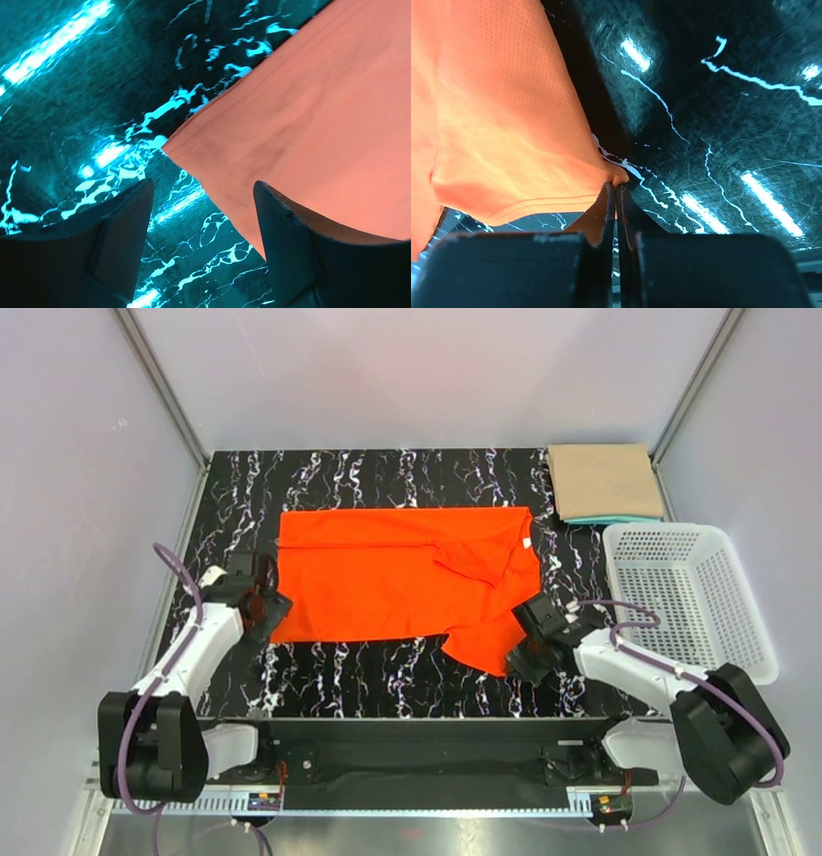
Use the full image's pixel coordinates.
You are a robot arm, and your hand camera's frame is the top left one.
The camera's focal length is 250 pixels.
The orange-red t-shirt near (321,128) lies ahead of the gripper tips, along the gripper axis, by 7 centimeters.
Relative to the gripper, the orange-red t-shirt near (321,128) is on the right.
